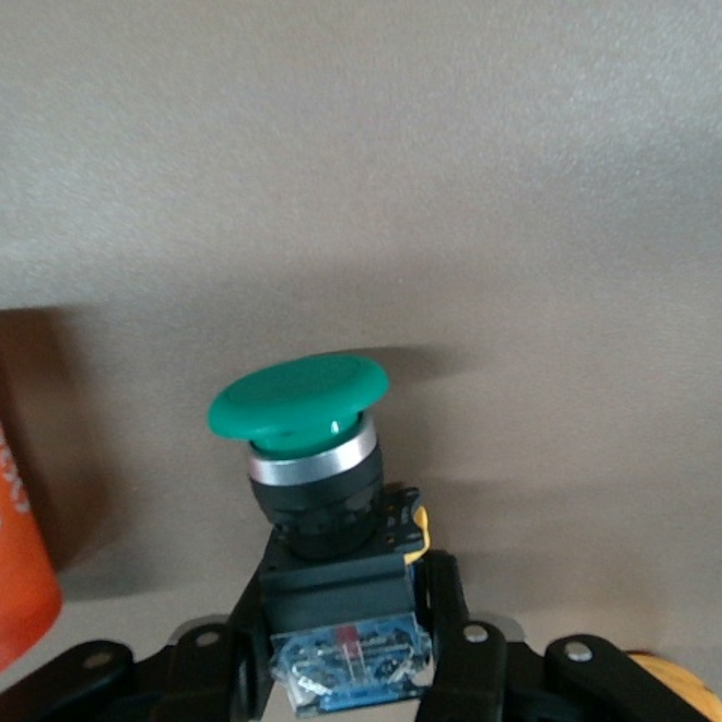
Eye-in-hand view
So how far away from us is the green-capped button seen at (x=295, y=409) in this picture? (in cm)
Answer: 12 cm
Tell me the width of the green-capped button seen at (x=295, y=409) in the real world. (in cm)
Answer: 4 cm
